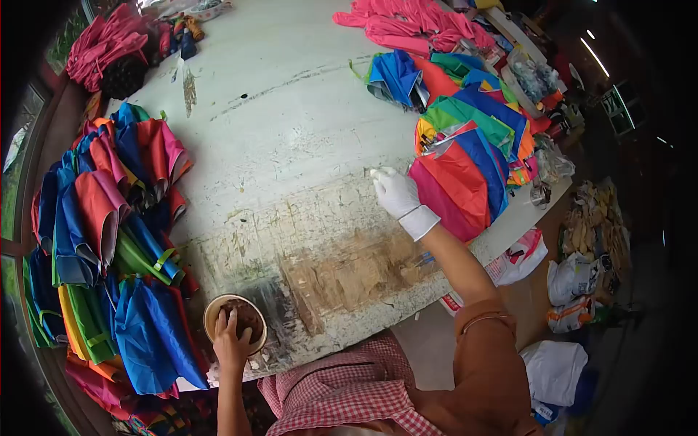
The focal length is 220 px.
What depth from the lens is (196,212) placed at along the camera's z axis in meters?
0.494

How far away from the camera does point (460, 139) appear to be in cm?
52.7

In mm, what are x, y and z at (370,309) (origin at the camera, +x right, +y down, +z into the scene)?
(73, 214, 531)

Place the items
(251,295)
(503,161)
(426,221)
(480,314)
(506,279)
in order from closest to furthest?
1. (480,314)
2. (426,221)
3. (251,295)
4. (503,161)
5. (506,279)

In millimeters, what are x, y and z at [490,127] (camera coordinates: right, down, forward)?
(449, -291, 515)

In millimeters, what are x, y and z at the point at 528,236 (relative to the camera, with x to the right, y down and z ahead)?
(1138, 72, 1009)

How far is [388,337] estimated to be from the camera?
1.897 ft

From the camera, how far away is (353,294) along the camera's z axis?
0.532m

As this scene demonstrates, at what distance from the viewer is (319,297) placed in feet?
1.700

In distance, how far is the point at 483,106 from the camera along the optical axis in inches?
21.48

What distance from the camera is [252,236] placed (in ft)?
1.687

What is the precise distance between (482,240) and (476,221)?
0.421ft

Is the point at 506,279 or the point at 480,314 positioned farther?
the point at 506,279

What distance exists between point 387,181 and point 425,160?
249 millimetres

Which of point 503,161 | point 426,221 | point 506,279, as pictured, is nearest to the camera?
point 426,221

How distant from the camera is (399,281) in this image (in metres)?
0.559

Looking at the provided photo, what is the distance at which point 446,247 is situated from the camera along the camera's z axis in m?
0.364

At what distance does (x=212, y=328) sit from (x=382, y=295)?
0.422 meters

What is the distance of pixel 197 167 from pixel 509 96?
1.277m

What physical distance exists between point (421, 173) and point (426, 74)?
15.90 inches

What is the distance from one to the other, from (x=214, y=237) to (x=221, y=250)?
0.036 meters

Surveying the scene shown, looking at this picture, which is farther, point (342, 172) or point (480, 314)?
point (342, 172)

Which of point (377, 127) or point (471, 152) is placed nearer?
point (471, 152)
